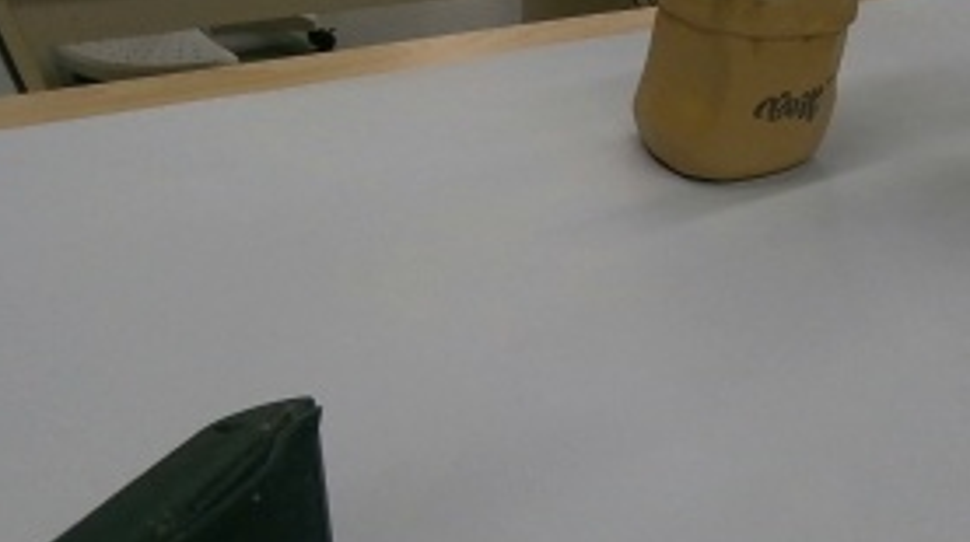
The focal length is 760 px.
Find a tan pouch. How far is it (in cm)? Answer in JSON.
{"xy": [747, 68], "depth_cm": 28.5}
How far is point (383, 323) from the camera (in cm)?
23.8
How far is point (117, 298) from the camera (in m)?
0.240
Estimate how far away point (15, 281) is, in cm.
24.2
